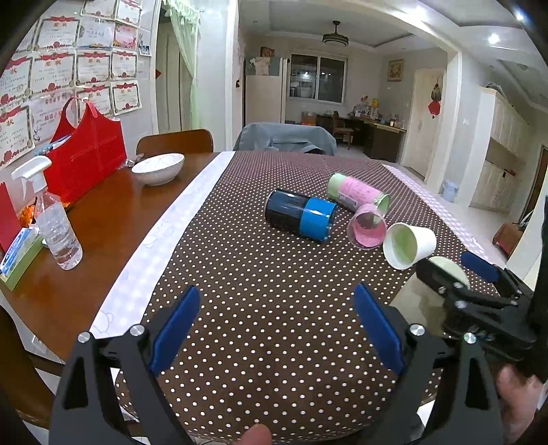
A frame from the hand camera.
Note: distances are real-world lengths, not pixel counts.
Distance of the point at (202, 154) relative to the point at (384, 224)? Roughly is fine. 0.73 m
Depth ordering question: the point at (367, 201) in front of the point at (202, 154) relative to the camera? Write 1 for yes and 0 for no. 1
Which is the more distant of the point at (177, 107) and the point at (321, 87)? the point at (321, 87)
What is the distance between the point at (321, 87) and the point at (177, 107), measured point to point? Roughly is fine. 3.76 m
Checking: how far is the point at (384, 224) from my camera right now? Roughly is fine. 0.30 m
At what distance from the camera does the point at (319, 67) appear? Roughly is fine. 3.85 m
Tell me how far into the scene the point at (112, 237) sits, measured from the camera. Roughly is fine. 0.33 m
